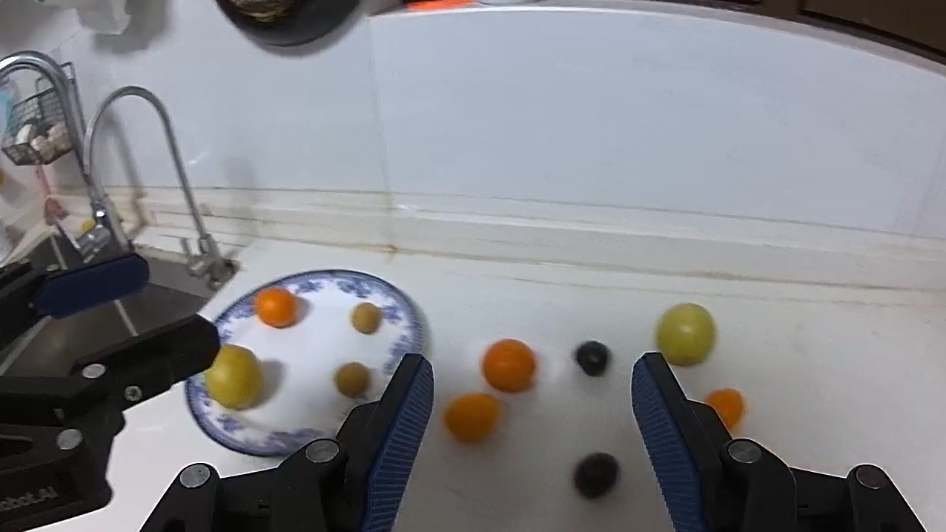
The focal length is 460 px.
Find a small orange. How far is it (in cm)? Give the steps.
Position in the image: (507, 366)
Endpoints: (482, 365), (535, 365)
Span in pixels = 535 - 482 = 53 px
Physical span ≈ 3.8 cm
Distance from the camera = focal length × physical span / span in pixels = 460 × 3.8 / 53 = 33.0 cm
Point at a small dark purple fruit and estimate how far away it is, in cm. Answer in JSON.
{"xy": [597, 470], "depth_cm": 24.3}
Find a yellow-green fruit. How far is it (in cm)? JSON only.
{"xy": [683, 337], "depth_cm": 32.1}
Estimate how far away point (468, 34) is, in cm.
36.5
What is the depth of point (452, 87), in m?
0.39
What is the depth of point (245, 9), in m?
0.34
